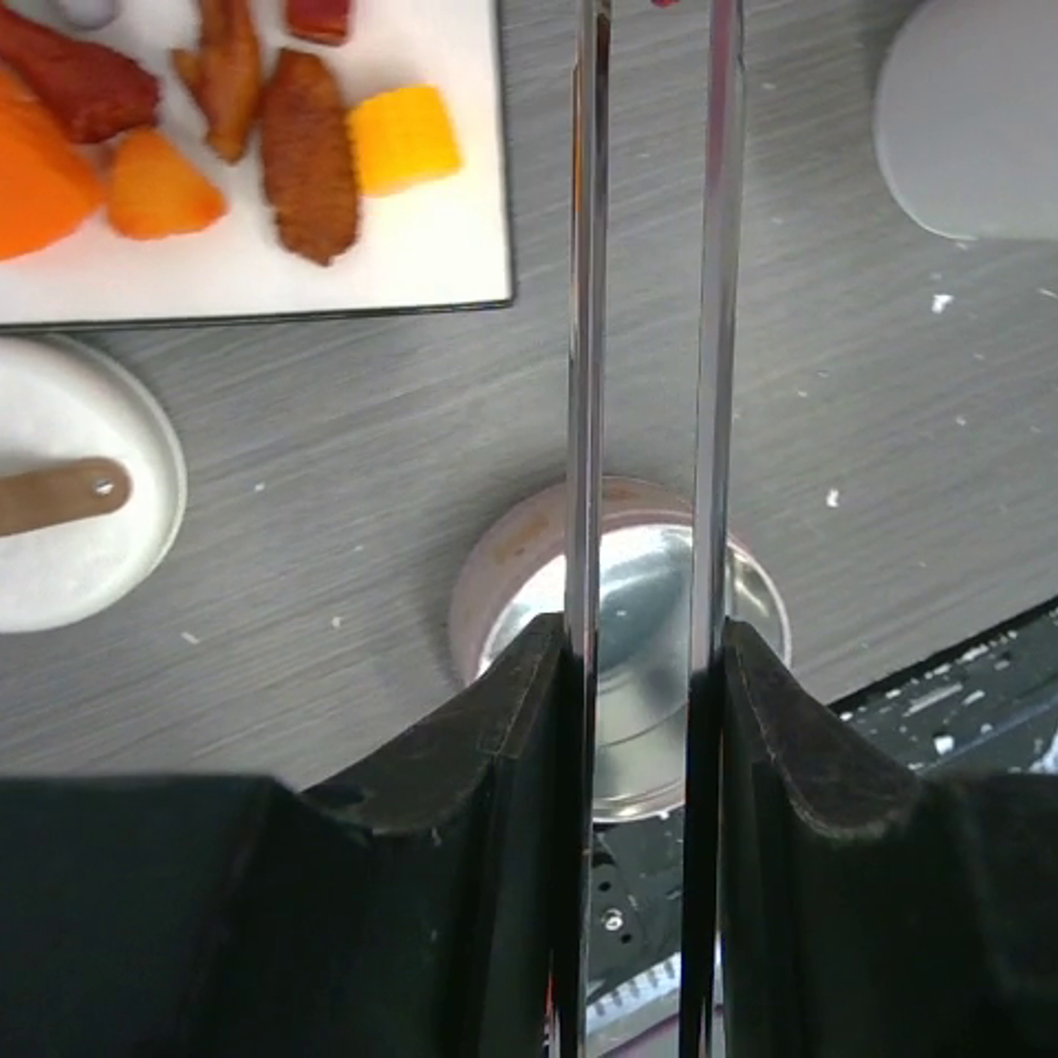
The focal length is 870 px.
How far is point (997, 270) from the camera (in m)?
0.418
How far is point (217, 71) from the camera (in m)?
0.271
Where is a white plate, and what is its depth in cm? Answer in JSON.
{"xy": [433, 247], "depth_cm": 31.2}
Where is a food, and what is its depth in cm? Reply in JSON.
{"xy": [305, 142], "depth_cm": 28.3}
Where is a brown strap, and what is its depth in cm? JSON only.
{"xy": [76, 490], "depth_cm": 29.0}
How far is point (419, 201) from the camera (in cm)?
30.7
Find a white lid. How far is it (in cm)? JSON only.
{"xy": [25, 406], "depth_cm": 28.1}
